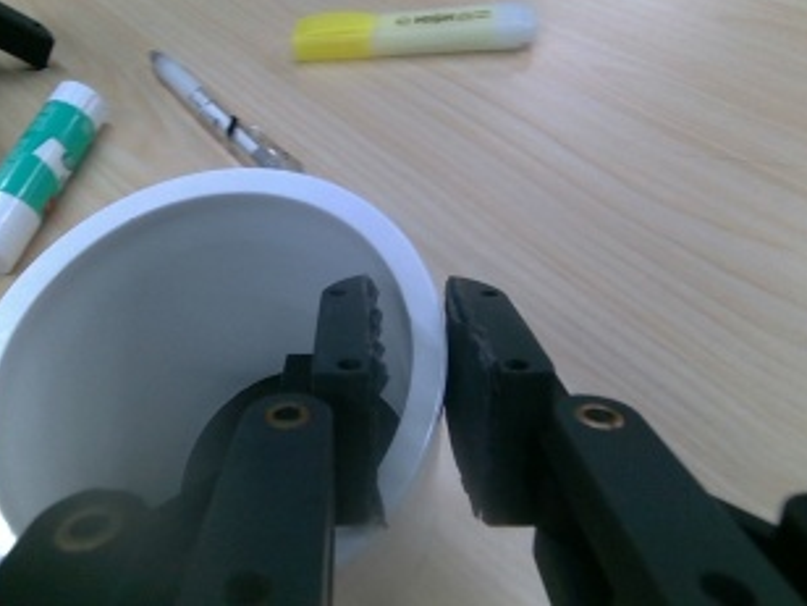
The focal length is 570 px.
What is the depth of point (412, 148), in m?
0.251
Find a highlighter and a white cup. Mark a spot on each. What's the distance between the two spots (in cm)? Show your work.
Highlighter: pixel (480, 27), depth ≈ 27.1 cm
White cup: pixel (155, 313), depth ≈ 13.4 cm
Gap across the image ≈ 17.0 cm
Depth gap = 27.1 - 13.4 = 13.7 cm
Distance = √(gap across the image² + depth gap²) = √(17.0² + 13.7²) = 21.8 cm
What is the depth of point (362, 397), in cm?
7.4
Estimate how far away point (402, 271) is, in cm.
9.8
